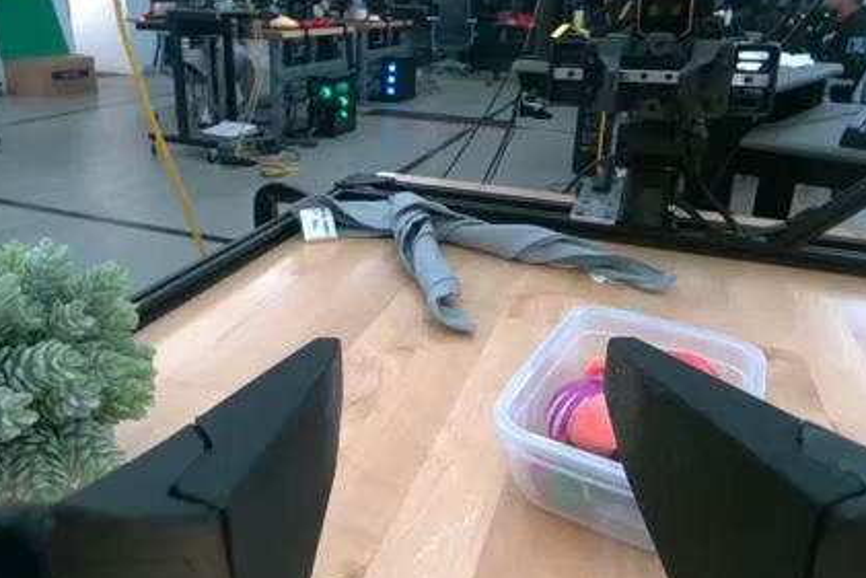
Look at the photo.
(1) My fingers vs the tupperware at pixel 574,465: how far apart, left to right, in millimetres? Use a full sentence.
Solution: The sideways correction needed to align the end effector with the tupperware at pixel 574,465 is 62 mm to the right.
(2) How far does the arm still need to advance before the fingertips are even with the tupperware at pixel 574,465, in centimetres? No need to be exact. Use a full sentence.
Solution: Ignoring sideways offset, the tupperware at pixel 574,465 is ahead of the fingertips along the gripper's axis by 16 cm.
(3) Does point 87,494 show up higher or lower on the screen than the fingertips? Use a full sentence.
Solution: In the image, point 87,494 appears lower than the fingertips.
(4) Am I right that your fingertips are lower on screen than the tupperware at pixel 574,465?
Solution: No.
